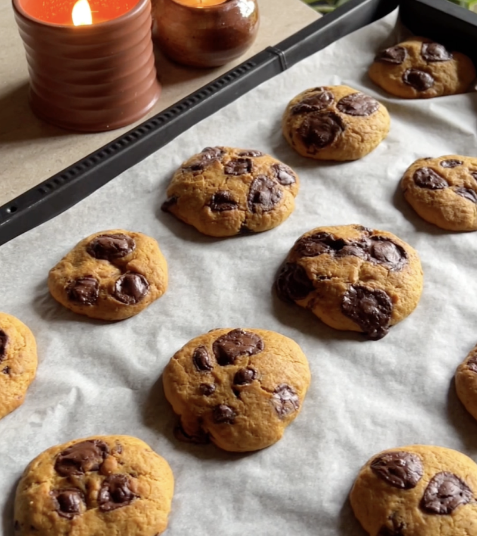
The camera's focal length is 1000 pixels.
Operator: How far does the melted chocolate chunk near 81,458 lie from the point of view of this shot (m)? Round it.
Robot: 0.45 metres
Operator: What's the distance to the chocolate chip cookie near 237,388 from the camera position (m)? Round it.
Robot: 0.48 metres
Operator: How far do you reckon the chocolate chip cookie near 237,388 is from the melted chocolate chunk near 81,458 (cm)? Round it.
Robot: 8 centimetres
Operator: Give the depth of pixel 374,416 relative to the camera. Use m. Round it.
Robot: 0.48 metres
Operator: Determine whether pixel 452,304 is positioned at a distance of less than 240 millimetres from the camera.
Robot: no
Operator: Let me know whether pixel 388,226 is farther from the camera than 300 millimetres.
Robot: yes
